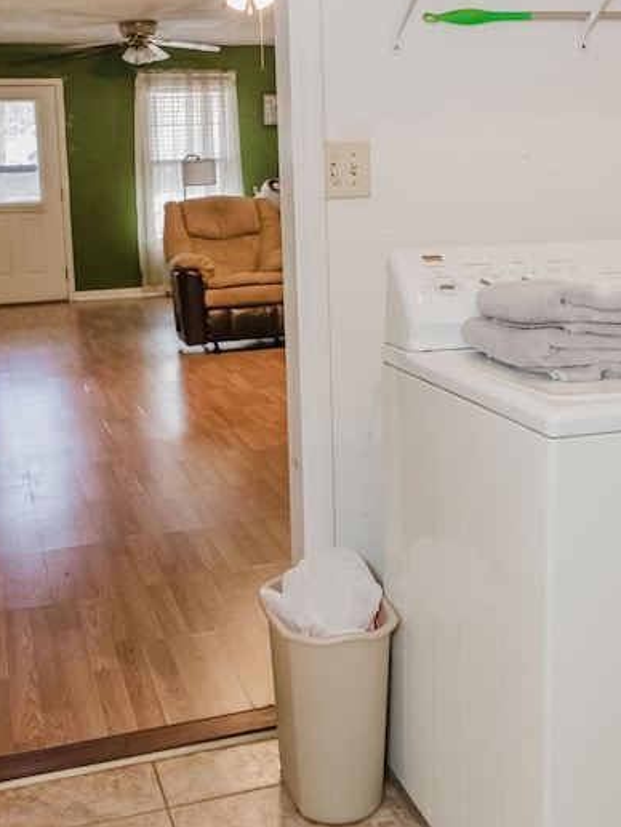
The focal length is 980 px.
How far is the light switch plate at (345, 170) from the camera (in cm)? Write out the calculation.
Opposite edges: (348, 141), (348, 200)
True span ≈ 11.6 cm
Span in pixels = 200 - 141 = 59 px
Distance = focal length × true span / span in pixels = 980 × 11.6 / 59 = 192.7 cm
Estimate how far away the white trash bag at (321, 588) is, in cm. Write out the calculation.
Opposite edges: (261, 593), (383, 593)
True span ≈ 23.0 cm
Span in pixels = 383 - 261 = 122 px
Distance = focal length × true span / span in pixels = 980 × 23.0 / 122 = 184.8 cm
